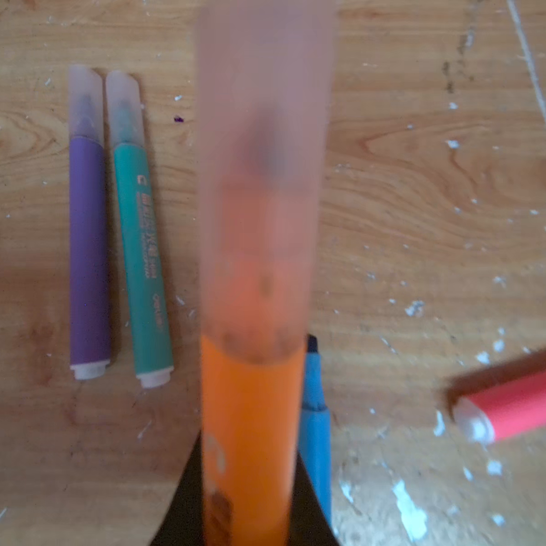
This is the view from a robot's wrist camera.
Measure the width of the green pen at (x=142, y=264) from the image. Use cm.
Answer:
About 1.5 cm.
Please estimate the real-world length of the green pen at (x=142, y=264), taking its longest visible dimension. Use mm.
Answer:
It's about 141 mm long.
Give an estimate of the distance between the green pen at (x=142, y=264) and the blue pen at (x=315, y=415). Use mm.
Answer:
That's roughly 89 mm.
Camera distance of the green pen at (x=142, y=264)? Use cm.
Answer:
About 13.1 cm from the camera.
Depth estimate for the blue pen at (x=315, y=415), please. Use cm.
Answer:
I'd estimate 11.5 cm.
